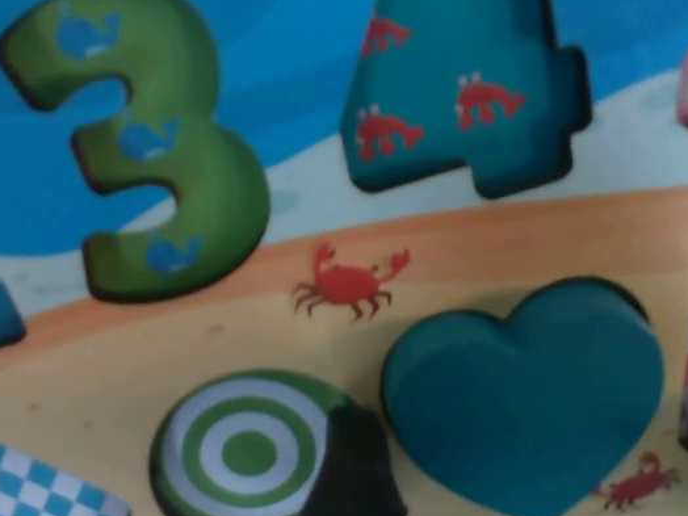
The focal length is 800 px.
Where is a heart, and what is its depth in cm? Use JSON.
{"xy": [519, 408], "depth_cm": 10.7}
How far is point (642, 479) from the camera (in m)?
0.123
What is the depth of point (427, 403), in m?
0.107
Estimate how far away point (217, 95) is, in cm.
9.4
